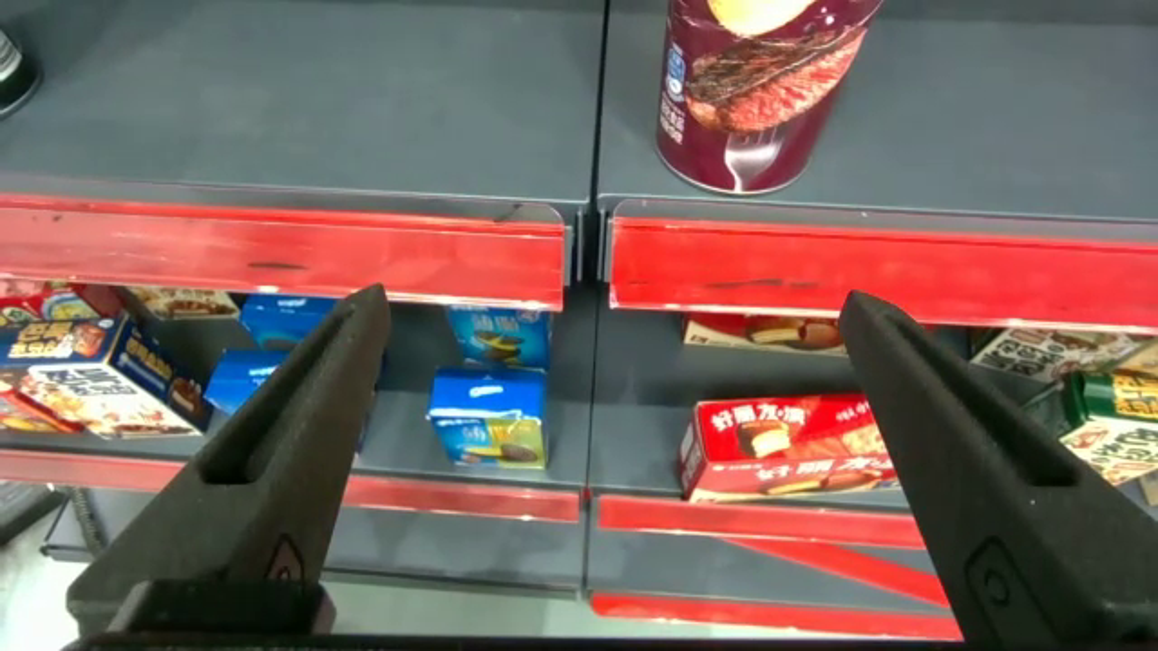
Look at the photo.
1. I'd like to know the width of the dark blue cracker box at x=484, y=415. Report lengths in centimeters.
9.2 cm
